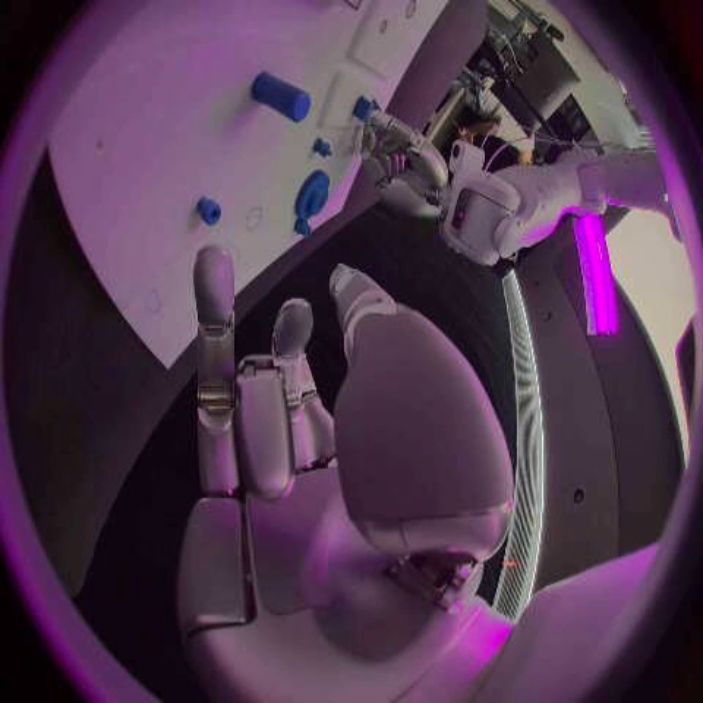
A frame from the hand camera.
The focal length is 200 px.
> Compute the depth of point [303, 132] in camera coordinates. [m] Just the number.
0.144
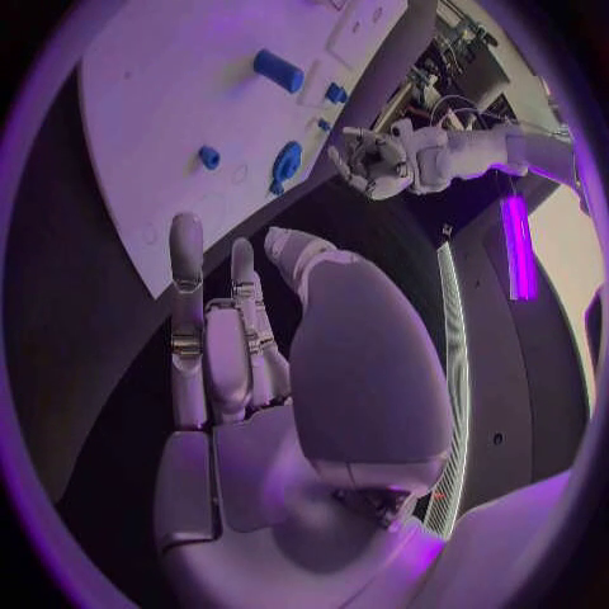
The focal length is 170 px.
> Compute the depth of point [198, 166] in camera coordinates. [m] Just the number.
0.113
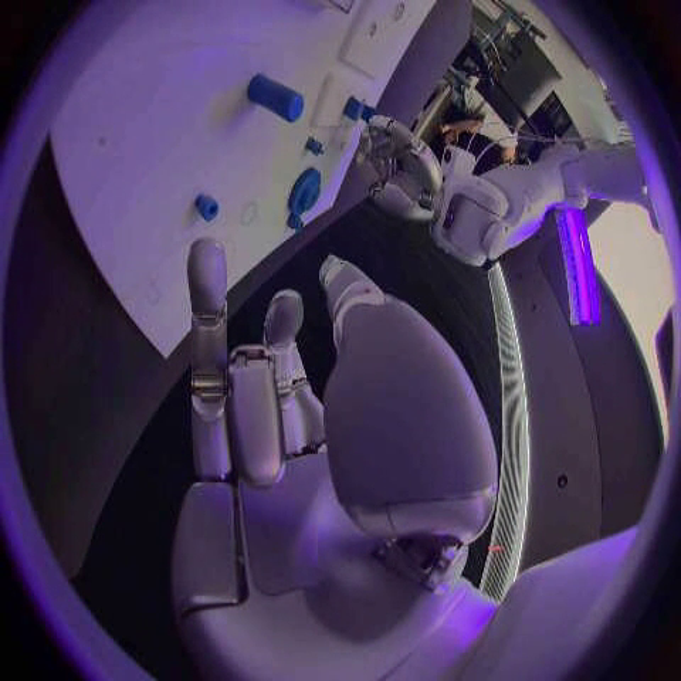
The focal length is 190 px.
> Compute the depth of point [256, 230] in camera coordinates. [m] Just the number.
0.210
